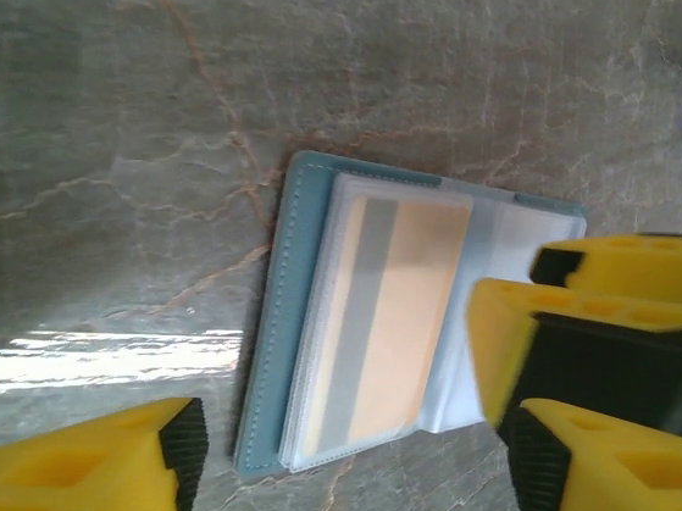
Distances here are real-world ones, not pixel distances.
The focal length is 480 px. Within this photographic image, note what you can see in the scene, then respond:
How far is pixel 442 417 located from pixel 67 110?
166mm

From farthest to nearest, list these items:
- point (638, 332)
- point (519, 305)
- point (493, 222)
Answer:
1. point (493, 222)
2. point (519, 305)
3. point (638, 332)

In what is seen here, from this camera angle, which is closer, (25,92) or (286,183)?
(25,92)

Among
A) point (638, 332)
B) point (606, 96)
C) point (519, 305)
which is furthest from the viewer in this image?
point (606, 96)

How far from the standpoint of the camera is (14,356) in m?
0.112

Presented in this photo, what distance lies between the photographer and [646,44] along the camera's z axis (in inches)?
8.40

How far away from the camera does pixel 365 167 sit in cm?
14.6

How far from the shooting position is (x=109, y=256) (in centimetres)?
11.7

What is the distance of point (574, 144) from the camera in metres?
0.206

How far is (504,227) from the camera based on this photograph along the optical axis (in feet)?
0.597

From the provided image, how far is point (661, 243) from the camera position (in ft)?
0.513

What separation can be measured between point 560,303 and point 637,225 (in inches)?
7.19

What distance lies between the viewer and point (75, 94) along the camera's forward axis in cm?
10.2

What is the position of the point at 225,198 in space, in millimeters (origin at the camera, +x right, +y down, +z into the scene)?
(-31, -15, 128)

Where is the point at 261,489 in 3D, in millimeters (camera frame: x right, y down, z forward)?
(-27, 81, 168)

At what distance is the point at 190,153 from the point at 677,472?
11.6 cm

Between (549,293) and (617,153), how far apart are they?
143mm

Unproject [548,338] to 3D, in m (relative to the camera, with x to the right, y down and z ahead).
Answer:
(0.047, 0.019, 0.107)

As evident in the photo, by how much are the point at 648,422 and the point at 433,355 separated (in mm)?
91

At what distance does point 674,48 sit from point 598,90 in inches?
2.52

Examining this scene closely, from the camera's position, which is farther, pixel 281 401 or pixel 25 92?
pixel 281 401

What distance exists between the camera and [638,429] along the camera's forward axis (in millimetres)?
75

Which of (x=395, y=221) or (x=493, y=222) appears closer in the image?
(x=395, y=221)
